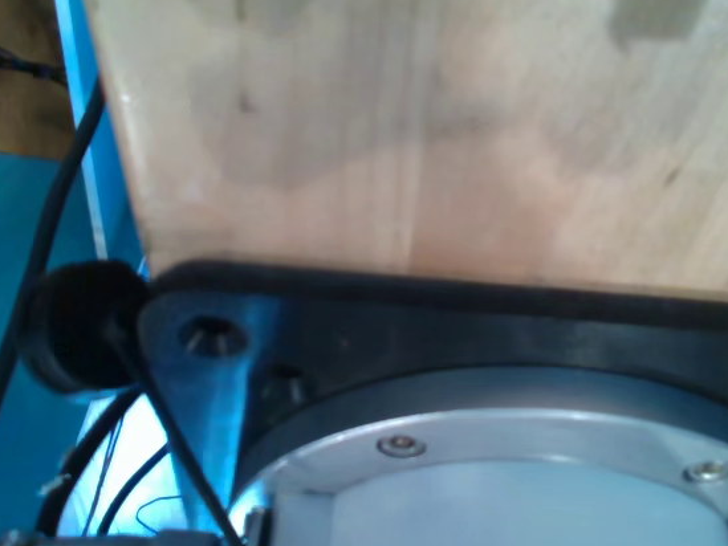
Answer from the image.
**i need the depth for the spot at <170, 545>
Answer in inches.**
That's 6.1 inches.

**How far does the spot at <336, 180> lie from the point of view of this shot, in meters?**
Maybe 0.119 meters.

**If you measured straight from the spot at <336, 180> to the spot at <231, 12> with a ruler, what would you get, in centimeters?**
2.9 centimeters or so.

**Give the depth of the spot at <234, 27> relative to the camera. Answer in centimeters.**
Around 10.1 centimeters.

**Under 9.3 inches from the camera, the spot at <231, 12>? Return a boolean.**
True

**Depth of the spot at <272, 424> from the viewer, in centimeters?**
14.9 centimeters, roughly.

